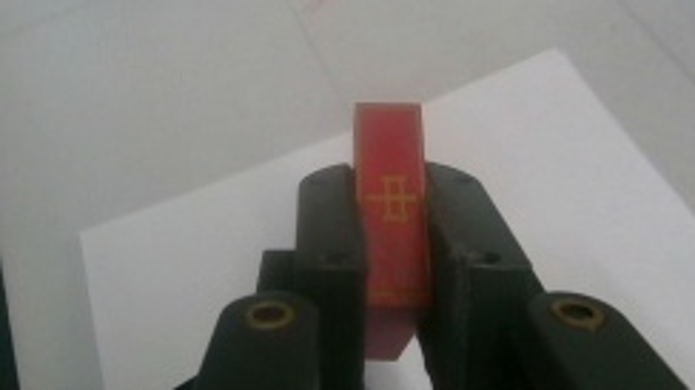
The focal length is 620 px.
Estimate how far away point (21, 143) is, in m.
0.194
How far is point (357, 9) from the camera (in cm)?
20.2
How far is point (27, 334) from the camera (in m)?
0.163
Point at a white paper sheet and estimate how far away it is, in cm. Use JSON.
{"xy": [616, 243], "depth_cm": 15.4}
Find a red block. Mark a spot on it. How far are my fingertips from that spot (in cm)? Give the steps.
Where the fingertips would meet: pixel (378, 217), depth ≈ 11.2 cm
Red block: pixel (391, 169), depth ≈ 9.8 cm
Ahead = object depth - fingertip depth = 9.8 - 11.2 = -1.4 cm
Right of the fingertips ≈ 0.1 cm
Down from the fingertips ≈ -0.8 cm
Distance = √(ahead² + right² + down²) = √((-1.4)² + 0.1² + (-0.8)²) = 1.6 cm
